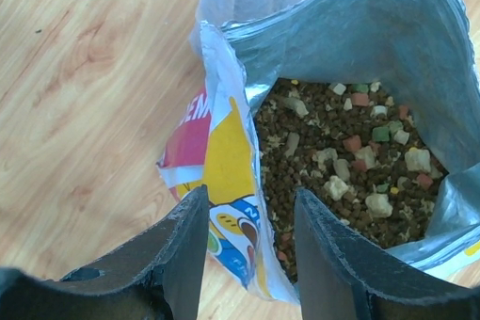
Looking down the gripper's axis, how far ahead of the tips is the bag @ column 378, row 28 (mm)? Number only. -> 162
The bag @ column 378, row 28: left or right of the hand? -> right
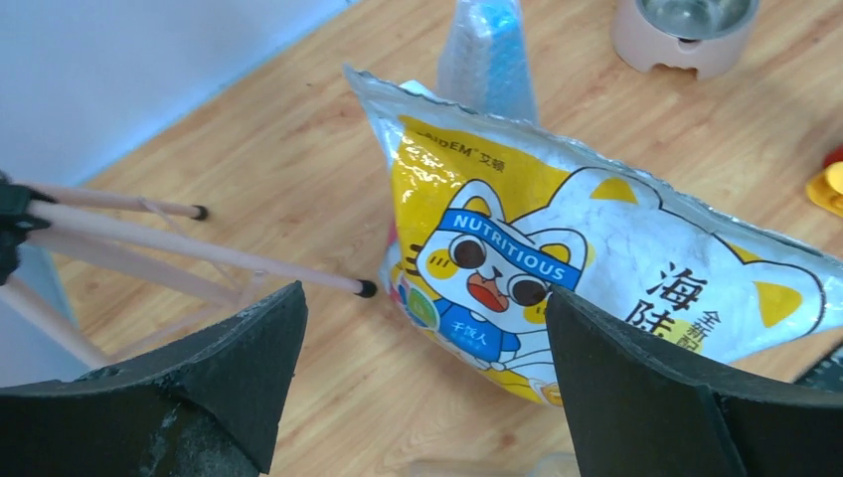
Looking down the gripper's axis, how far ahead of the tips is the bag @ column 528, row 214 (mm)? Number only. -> 90
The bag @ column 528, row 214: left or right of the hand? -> right
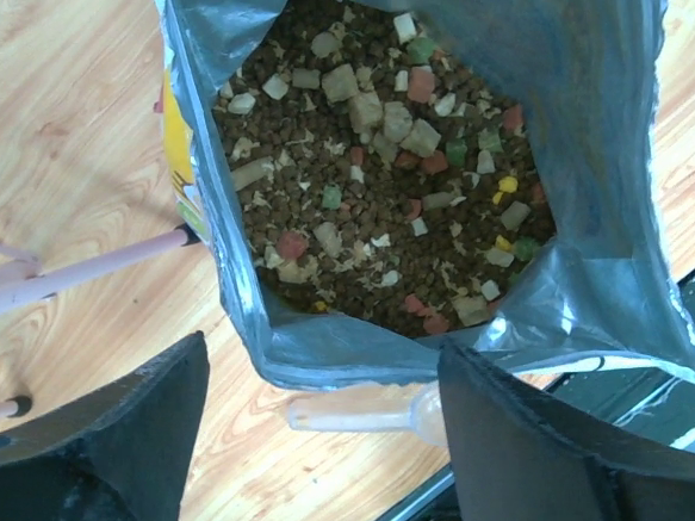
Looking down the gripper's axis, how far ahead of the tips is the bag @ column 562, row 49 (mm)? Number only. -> 134
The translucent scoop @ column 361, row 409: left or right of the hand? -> right
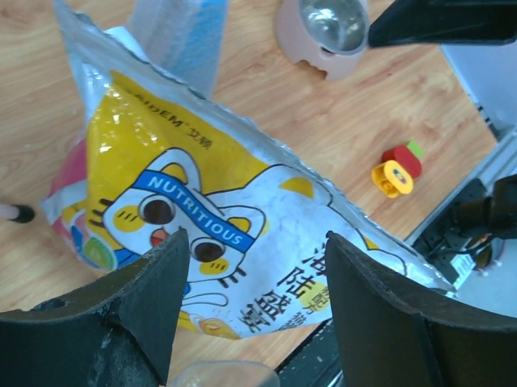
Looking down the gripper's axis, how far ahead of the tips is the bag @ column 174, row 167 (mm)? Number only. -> 84
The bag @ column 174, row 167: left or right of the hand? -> left
